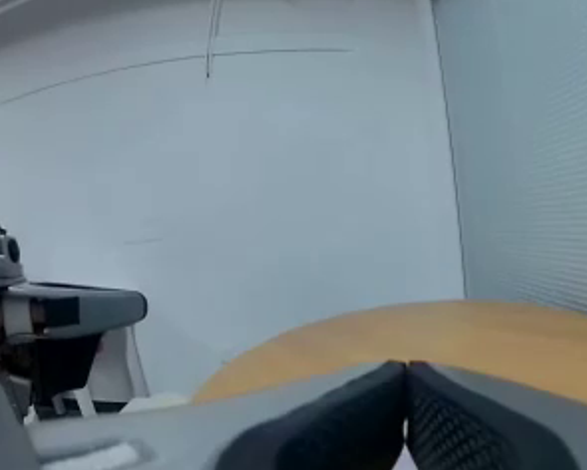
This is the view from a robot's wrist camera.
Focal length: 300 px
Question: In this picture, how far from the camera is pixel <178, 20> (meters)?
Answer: Maybe 1.841 m.

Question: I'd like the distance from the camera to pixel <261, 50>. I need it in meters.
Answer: About 1.784 m.

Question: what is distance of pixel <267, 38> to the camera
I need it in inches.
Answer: Around 70.1 in.

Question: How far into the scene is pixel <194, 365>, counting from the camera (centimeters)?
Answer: Estimated at 183.3 cm.

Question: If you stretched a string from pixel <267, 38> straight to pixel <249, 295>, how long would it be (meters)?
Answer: I'd say 1.573 m.

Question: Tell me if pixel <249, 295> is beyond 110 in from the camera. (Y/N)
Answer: N

